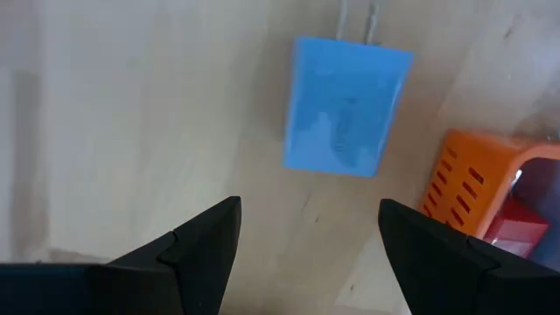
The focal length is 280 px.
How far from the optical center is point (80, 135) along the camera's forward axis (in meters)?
0.141

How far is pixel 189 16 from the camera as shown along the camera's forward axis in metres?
0.122

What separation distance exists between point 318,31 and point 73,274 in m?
0.124

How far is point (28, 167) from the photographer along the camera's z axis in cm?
14.7

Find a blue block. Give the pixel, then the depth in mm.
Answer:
(347, 106), 114 mm

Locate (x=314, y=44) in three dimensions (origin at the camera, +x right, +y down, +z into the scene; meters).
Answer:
(0.012, -0.043, 0.104)

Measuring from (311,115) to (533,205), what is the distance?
11.2cm

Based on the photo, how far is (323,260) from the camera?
0.599 feet

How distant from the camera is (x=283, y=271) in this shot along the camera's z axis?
7.28 inches

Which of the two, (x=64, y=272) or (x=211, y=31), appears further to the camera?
(x=211, y=31)

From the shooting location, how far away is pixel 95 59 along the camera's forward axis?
0.127 meters

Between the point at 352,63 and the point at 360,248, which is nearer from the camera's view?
the point at 352,63

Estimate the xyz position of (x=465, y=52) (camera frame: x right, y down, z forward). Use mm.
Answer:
(87, -51, 133)

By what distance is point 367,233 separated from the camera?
0.175 meters

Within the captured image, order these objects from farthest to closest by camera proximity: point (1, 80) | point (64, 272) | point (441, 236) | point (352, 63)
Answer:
point (1, 80), point (352, 63), point (441, 236), point (64, 272)

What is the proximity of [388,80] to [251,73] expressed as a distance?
6.1 cm

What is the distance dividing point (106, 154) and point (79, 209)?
4.1cm

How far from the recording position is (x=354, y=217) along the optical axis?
0.170m
